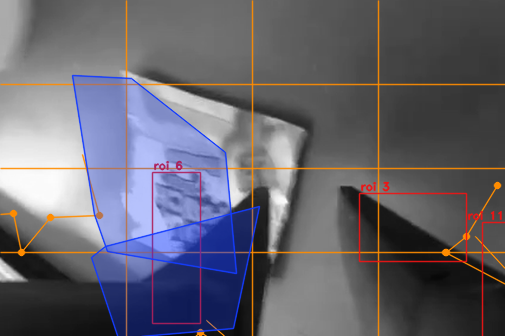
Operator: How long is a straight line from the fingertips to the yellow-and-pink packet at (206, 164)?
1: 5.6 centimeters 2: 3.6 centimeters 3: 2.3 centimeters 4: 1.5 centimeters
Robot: 1
